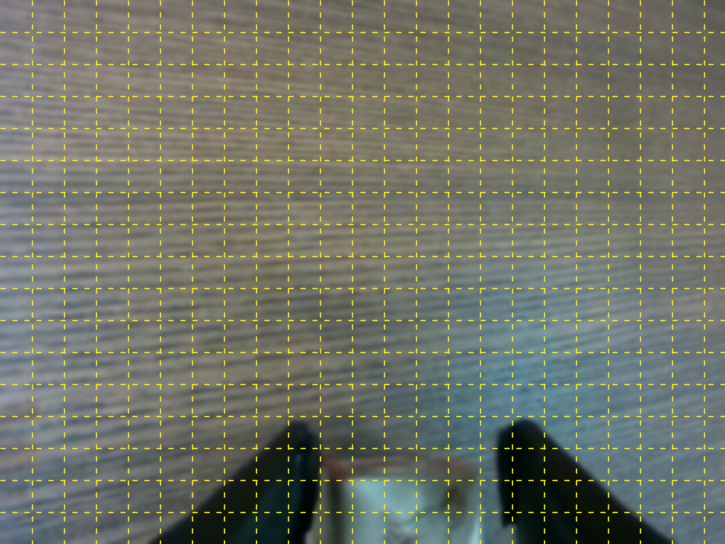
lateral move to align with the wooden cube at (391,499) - Left by 0.3 centimeters
